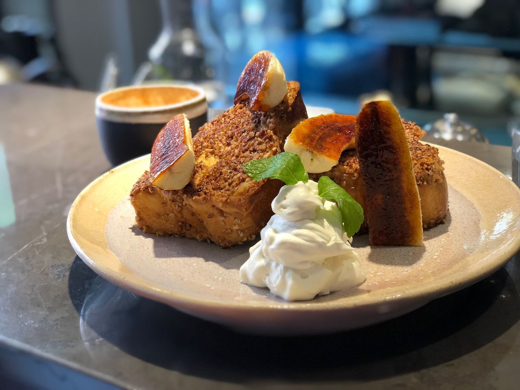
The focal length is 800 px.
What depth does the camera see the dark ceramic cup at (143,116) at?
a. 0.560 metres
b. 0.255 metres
a. 0.560 metres
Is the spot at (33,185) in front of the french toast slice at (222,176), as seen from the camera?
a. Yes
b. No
b. No
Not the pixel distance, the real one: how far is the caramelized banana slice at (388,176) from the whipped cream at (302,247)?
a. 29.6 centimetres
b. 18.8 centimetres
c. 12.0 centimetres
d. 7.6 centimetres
d. 7.6 centimetres
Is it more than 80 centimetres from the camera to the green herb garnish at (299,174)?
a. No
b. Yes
a. No
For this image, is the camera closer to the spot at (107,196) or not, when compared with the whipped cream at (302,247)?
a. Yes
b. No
b. No
